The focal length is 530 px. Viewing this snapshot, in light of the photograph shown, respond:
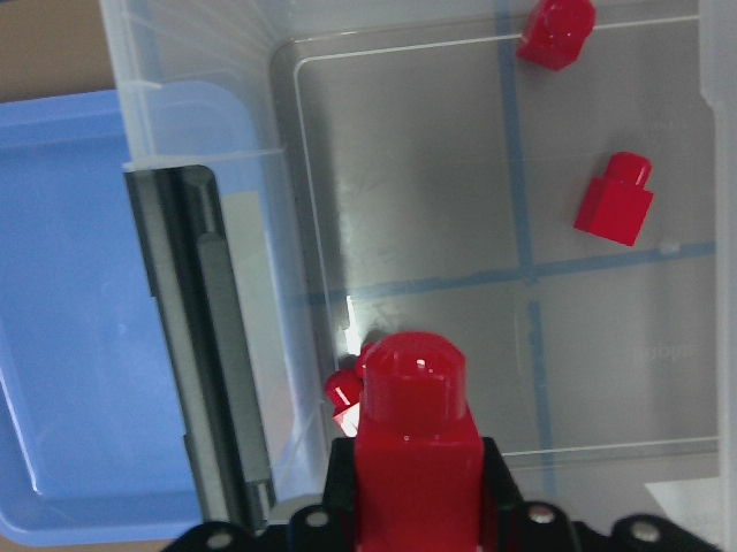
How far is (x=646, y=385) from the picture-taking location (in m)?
0.397

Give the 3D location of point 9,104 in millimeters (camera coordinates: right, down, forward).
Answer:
(-235, -113, 345)

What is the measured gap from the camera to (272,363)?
30.8cm

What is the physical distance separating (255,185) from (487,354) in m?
0.209

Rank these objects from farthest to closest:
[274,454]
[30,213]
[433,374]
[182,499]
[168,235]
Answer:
[182,499] → [30,213] → [274,454] → [168,235] → [433,374]

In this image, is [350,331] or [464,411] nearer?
[464,411]

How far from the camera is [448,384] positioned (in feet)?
0.438

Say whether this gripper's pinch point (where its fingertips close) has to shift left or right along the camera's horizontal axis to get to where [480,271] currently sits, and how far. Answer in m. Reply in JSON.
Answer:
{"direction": "right", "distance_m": 0.066}

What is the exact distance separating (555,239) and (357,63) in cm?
18.2

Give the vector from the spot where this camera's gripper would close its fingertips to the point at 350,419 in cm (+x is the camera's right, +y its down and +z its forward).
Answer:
(-2.7, 4.1, 21.0)

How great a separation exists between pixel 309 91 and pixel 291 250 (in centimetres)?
10.8

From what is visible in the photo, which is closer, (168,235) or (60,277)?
(168,235)

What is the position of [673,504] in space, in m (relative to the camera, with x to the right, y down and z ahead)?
(0.237, 0.178, 0.418)

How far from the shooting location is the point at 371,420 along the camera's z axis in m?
0.141

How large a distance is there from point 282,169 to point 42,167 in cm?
17.1

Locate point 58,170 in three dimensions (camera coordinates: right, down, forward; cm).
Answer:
(-22.1, -7.6, 37.5)

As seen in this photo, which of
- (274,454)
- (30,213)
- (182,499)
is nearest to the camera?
(274,454)

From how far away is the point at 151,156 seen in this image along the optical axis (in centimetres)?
20.5

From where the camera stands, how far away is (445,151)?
1.199ft

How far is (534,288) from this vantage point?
384 mm

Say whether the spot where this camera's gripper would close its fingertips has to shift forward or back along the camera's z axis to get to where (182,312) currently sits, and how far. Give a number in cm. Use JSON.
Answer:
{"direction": "forward", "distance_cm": 5.7}

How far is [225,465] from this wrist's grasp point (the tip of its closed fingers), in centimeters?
10.9

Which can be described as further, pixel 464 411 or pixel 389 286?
pixel 389 286

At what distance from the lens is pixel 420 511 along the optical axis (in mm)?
127

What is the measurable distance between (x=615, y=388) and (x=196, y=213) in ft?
1.083

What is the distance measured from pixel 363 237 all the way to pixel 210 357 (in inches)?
7.02

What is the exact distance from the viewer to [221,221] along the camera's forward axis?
0.223 m
